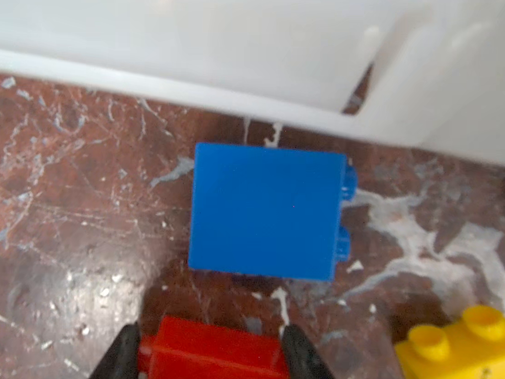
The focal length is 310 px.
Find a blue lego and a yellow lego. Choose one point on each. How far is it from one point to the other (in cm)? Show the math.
Blue lego: pixel (268, 195), depth: about 8.0 cm
Yellow lego: pixel (475, 367), depth: about 8.1 cm
Offset in the image plane: about 6.9 cm
Depth offset = 8.1 - 8.0 = 0.1 cm
Distance = sqrt(offset in the image plane^2 + depth offset^2) = sqrt(6.9^2 + 0.1^2) = 6.9 cm
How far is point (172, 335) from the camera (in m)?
0.086
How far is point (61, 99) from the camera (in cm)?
9.7
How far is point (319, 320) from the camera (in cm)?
9.8
